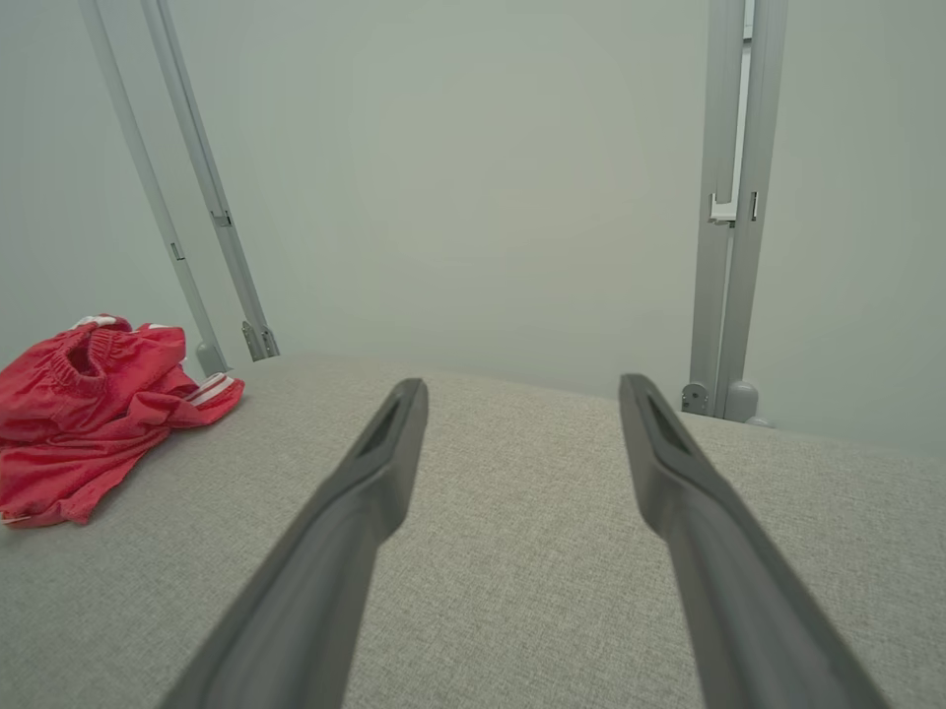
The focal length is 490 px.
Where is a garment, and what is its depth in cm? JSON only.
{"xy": [83, 405], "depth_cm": 36.9}
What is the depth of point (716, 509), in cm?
7.5
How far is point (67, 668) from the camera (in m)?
0.25
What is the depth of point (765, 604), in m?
0.06
